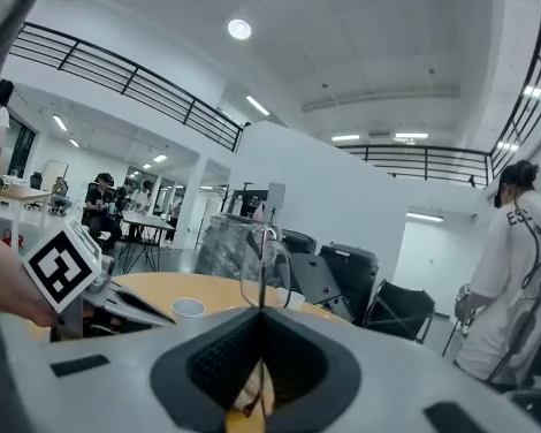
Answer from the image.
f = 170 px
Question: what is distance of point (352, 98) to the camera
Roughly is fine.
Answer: 494 cm

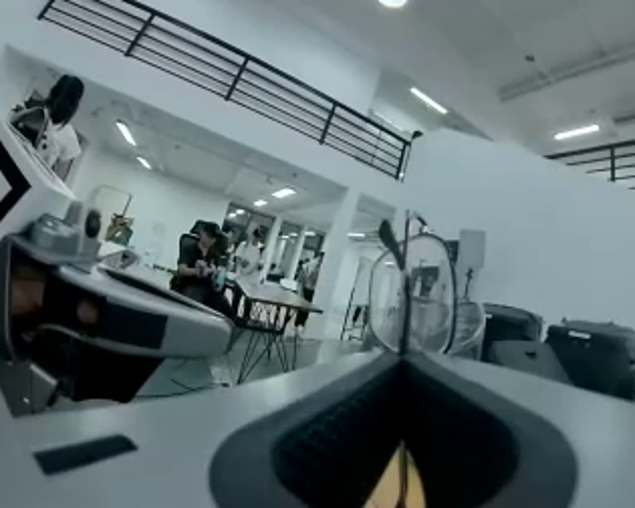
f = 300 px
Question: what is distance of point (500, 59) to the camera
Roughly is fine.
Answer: 462 cm

